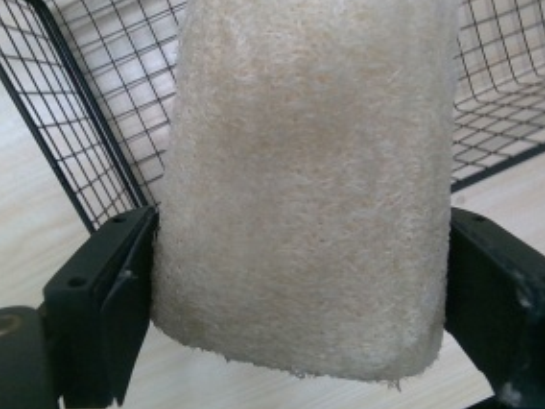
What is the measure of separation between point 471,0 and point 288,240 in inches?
9.08

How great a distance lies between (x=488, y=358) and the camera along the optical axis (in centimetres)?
7.7

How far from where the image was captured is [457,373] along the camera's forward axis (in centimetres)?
29.7

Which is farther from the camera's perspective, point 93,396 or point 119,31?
point 119,31

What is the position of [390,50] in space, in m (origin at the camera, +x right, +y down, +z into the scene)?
(0.019, -0.025, 0.069)

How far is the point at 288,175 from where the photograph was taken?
0.071 metres

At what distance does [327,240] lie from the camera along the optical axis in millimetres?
72

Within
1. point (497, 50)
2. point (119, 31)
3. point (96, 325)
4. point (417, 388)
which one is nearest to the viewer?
point (96, 325)

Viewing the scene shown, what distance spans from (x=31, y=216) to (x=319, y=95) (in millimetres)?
214

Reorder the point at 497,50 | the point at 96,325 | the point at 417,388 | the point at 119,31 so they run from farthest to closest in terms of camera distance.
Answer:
the point at 417,388 → the point at 497,50 → the point at 119,31 → the point at 96,325

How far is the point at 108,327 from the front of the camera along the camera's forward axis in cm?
6.8

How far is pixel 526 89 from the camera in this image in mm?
255

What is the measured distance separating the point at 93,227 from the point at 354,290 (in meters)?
0.113

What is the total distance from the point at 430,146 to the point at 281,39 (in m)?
0.031

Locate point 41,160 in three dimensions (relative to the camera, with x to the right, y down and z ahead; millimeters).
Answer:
(-125, -24, 220)

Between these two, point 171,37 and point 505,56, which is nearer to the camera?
point 171,37

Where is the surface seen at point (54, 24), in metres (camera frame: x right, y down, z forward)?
(-0.109, -0.090, 0.203)

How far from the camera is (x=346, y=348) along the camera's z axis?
7.4 centimetres

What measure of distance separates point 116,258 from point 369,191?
0.047m

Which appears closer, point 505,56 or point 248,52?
point 248,52

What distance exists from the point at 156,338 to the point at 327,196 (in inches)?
8.62

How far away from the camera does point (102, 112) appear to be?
0.217 m

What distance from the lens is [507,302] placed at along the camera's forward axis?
0.237 ft
